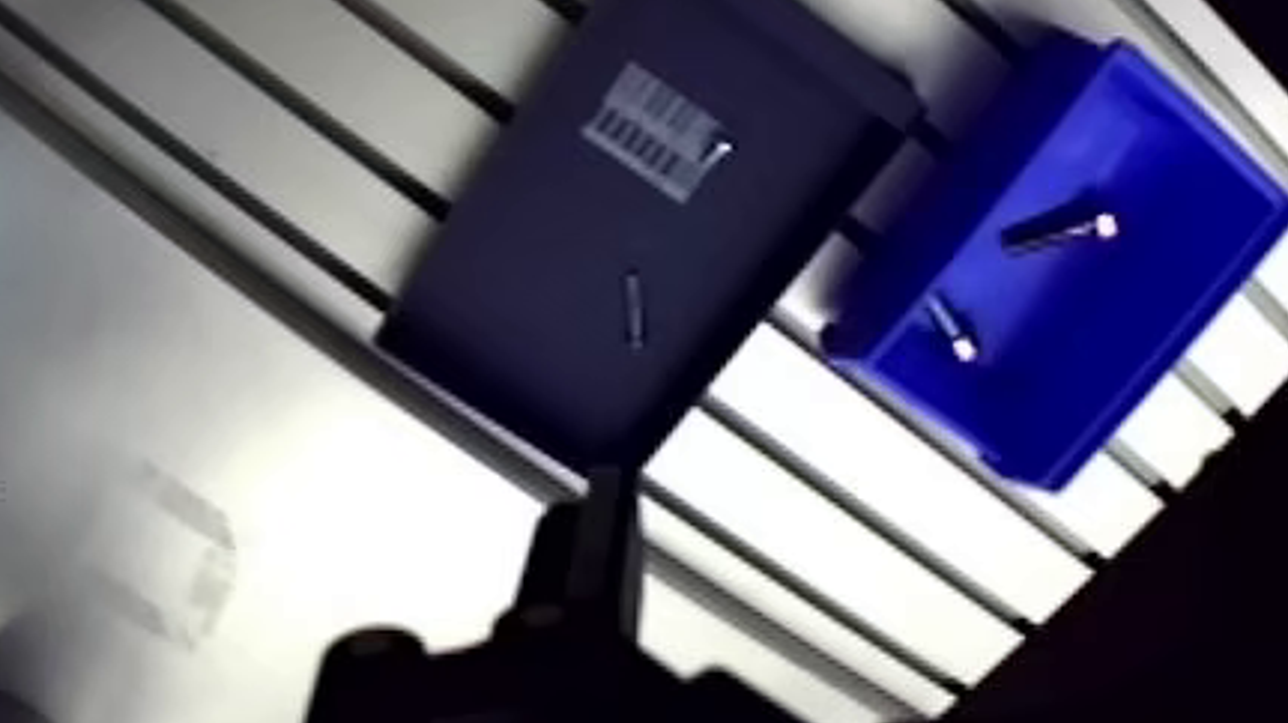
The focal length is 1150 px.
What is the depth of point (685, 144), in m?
0.451
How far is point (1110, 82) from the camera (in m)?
0.443
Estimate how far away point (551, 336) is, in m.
0.483
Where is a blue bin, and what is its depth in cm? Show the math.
Location: (1080, 315)
Opposite edges: (942, 171), (1176, 357)
Size in the image = √((1176 - 942)² + (357 - 171)²) = 299 px
Physical size ≈ 11.8 cm
Distance = focal length × physical size / size in the image = 1150 × 11.8 / 299 = 45.4 cm
